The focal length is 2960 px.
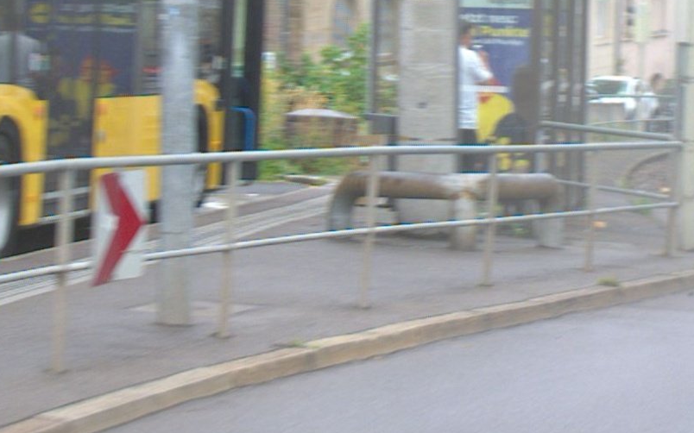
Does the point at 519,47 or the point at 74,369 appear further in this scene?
the point at 519,47

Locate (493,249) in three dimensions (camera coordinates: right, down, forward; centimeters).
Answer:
(106, 24, 2157)

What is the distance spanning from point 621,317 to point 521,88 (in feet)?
32.5

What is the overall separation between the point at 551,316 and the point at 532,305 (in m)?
0.51

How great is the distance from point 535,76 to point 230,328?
523 inches

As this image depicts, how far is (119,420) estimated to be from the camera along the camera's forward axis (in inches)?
462

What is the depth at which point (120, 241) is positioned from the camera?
13025 millimetres

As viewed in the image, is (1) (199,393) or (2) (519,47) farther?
(2) (519,47)

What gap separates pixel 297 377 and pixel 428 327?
8.60 ft

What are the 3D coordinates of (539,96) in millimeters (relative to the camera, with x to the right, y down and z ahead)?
(1853, -1158, 28589)

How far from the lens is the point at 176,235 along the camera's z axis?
13407 mm

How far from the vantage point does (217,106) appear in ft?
80.7

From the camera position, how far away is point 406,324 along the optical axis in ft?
54.5

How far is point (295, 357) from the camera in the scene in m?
14.6

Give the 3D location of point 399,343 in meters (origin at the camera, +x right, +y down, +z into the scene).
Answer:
(0.27, 0.66, 15.37)

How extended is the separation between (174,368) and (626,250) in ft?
34.5

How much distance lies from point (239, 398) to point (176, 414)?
80 cm

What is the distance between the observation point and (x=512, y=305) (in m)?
18.3

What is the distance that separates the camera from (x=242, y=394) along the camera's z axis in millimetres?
13327

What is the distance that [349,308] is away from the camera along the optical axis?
17194 mm
